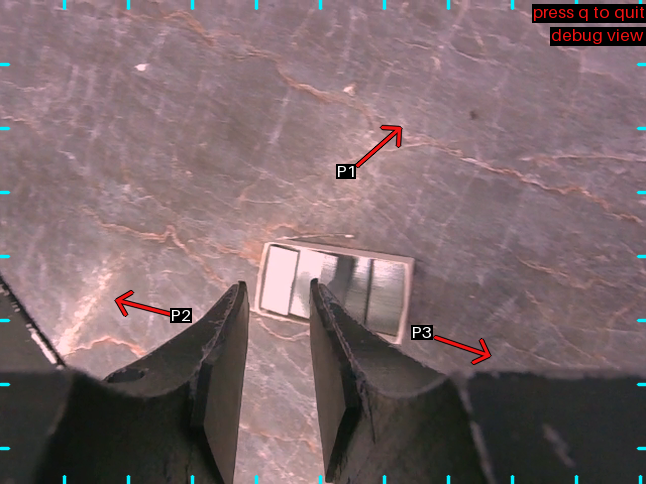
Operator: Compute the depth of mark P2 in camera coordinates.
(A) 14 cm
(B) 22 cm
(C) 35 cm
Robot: B
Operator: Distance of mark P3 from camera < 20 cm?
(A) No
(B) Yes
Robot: B
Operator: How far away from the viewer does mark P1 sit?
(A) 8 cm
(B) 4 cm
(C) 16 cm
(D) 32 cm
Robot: C
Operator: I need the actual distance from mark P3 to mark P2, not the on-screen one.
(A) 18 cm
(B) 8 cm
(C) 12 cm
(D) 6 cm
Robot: A
